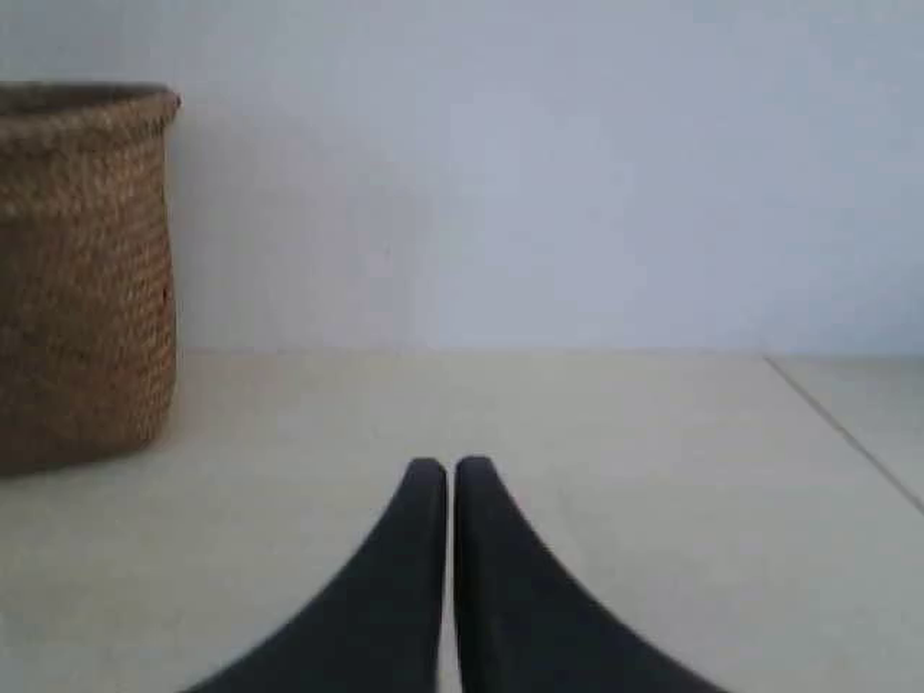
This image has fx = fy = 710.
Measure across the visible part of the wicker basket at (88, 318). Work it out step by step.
Physical span: about 29.9 cm
Opposite edges: (89, 85), (89, 459)
Apparent span = 459 - 85 = 374 px
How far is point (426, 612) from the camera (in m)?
0.072
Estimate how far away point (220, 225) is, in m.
0.639
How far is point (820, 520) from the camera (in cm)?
48.7
